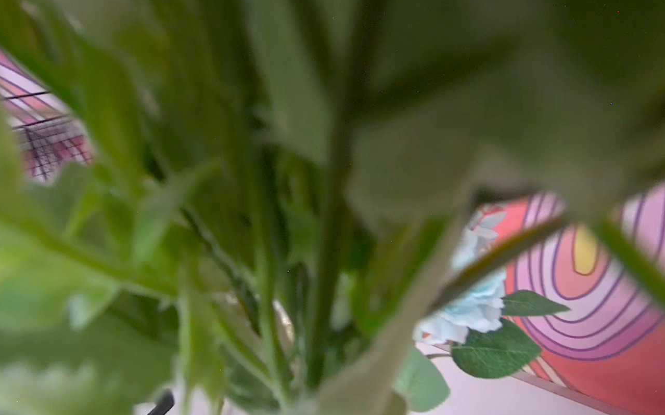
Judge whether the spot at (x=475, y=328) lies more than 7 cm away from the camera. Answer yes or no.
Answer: Yes.
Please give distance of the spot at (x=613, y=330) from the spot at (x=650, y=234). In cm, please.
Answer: 14.0 cm.
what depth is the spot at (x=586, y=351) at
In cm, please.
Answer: 52.4 cm.
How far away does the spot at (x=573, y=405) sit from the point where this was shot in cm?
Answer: 50.7 cm.
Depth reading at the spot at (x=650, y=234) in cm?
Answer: 44.6 cm.
